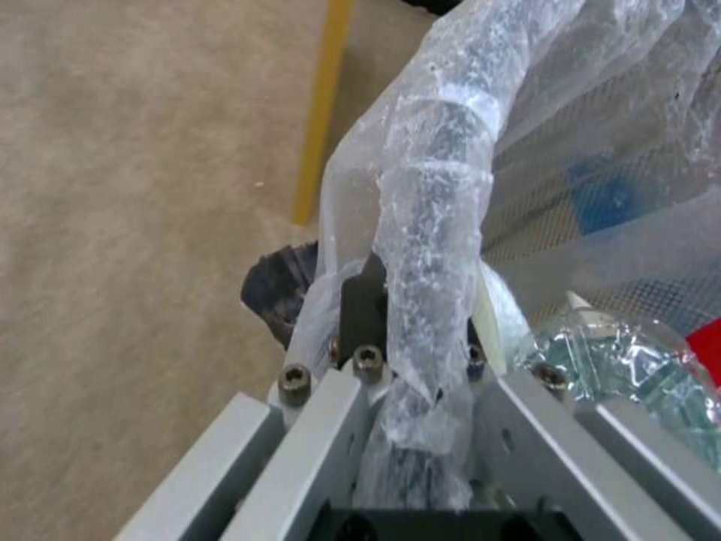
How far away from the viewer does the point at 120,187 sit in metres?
0.48

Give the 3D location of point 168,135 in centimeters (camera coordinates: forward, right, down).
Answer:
(53.5, -28.0, -15.1)

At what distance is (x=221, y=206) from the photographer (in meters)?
0.51

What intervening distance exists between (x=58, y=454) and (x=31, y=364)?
0.260 ft

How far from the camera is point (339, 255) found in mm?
153

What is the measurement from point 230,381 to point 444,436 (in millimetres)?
368

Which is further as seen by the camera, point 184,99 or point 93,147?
point 184,99

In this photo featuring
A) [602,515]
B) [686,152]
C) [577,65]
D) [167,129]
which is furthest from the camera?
[167,129]

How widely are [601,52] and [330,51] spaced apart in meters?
0.31

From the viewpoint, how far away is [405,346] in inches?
3.94

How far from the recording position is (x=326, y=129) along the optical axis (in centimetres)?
46.2

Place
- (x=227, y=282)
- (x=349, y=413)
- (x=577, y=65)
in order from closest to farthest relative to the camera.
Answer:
(x=349, y=413)
(x=577, y=65)
(x=227, y=282)

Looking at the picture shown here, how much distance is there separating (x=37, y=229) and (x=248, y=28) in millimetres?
444

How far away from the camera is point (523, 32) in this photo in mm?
117

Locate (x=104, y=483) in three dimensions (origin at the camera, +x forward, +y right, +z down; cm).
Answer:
(34.3, -24.1, 14.9)

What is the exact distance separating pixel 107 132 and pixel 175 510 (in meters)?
0.57

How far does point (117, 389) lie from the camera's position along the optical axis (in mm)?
379

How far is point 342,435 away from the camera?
0.08 metres

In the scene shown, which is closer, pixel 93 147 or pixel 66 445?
pixel 66 445

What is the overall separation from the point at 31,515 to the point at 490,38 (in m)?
0.44

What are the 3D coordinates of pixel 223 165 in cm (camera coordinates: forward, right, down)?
(54.0, -20.1, -11.9)

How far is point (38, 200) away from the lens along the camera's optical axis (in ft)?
1.44

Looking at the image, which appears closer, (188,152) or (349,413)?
(349,413)
